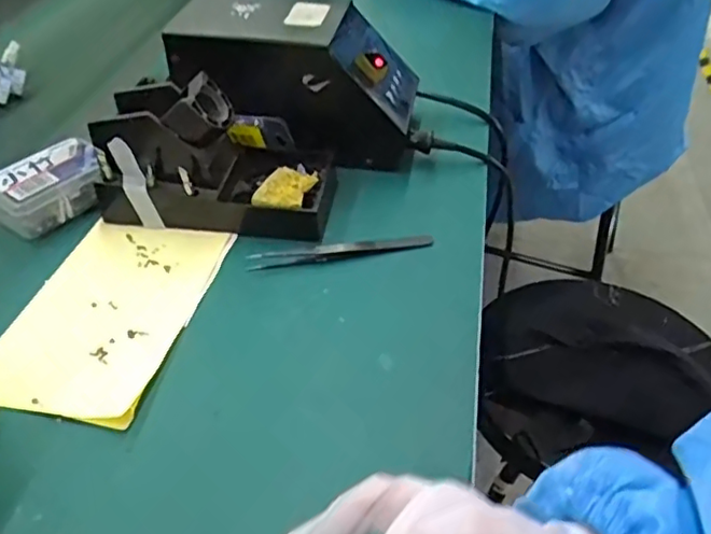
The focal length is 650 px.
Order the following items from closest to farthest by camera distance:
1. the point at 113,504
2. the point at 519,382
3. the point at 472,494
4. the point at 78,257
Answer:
the point at 472,494 → the point at 113,504 → the point at 78,257 → the point at 519,382

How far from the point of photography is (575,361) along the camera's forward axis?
27.51 inches

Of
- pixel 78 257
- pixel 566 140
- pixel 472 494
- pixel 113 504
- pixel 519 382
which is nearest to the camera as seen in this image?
pixel 472 494

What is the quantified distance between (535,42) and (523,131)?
0.455 feet

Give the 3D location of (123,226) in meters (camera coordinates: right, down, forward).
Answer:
(-0.170, -0.030, 0.475)

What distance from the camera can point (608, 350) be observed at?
2.275 feet

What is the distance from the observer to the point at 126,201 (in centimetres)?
46.8

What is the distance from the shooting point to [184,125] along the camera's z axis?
0.44 m

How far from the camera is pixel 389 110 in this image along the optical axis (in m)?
0.51

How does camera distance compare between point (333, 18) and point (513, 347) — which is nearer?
point (333, 18)

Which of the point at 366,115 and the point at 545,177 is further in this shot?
the point at 545,177

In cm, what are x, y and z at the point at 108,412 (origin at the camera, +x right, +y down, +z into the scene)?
(-13.4, 7.9, 35.2)

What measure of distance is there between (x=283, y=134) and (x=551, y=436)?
430mm

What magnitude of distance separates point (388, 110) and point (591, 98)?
25.31 inches

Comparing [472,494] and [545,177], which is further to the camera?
[545,177]

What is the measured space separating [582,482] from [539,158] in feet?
2.91

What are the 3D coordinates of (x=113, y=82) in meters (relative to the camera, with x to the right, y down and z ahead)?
(-0.238, -0.182, 0.639)

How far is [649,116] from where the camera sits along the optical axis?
3.406ft

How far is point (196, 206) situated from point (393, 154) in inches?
6.37

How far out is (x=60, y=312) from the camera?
15.94 inches

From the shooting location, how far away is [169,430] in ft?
1.15

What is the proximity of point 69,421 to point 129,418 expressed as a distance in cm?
3.2

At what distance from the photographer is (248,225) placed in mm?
470
